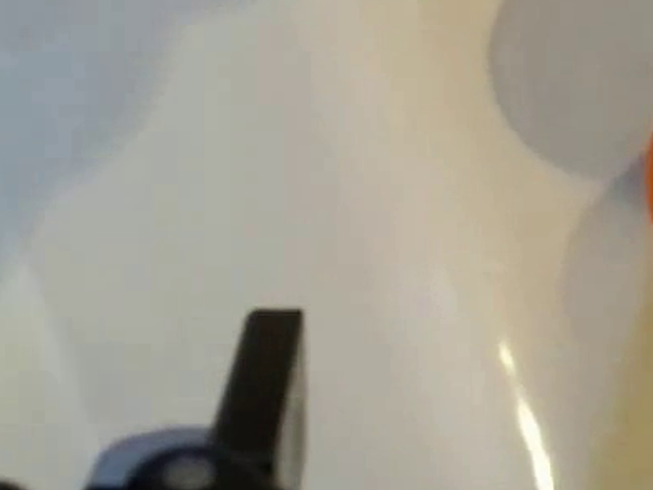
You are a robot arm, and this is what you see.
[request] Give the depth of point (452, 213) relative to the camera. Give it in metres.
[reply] Looks like 0.416 m.
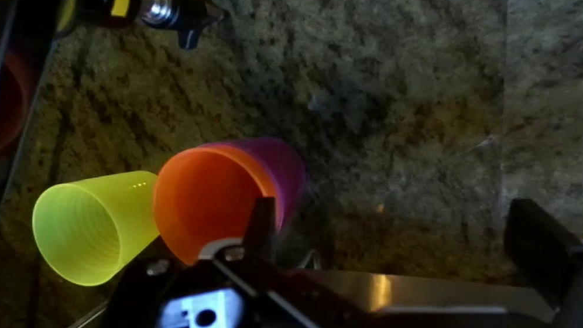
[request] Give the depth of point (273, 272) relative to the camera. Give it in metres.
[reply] Looks like 0.105 m.
